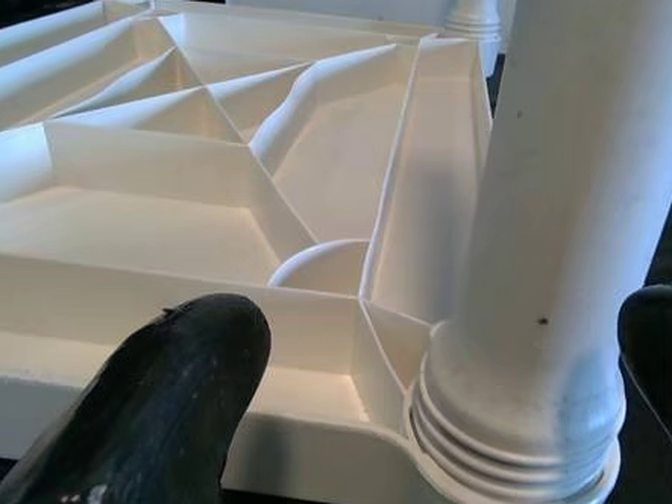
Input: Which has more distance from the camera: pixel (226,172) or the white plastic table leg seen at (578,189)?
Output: pixel (226,172)
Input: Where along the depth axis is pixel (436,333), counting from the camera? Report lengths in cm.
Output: approx. 15.3 cm
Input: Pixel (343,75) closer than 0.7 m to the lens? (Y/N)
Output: Y
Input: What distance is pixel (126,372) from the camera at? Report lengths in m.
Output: approx. 0.071 m
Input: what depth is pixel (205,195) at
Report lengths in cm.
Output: approx. 32.1 cm
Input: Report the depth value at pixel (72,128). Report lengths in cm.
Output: approx. 32.2 cm
